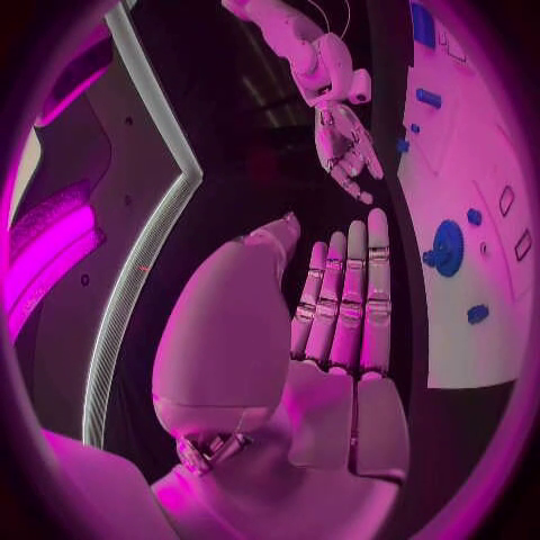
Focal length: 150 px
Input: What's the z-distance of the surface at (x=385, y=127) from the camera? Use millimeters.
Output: 319mm
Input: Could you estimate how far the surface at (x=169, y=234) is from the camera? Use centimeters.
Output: 115.9cm
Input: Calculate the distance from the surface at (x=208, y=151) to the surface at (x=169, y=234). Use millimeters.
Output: 794mm
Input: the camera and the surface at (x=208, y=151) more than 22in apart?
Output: Yes
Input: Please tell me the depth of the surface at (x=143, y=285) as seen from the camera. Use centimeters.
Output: 98.9cm
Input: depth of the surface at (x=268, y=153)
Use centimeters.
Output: 117.6cm
